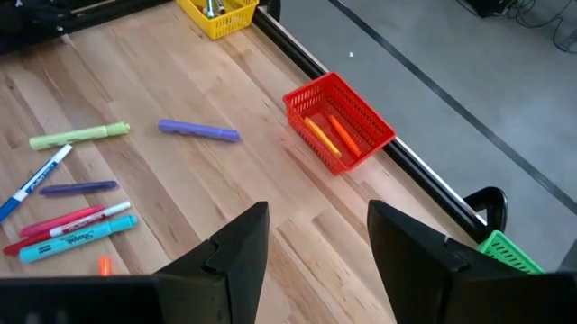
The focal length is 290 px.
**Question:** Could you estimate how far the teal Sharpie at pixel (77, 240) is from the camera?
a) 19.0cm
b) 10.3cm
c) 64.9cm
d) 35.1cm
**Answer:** d

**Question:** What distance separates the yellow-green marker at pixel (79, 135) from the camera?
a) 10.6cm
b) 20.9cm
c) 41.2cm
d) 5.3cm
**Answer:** c

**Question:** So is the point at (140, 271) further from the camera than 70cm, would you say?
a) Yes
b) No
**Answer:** b

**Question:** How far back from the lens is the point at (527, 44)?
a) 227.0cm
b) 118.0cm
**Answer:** a

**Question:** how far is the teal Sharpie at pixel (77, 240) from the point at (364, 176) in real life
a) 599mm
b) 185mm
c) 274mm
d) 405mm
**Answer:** d

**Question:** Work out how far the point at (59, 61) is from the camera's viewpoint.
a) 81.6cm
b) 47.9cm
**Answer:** b

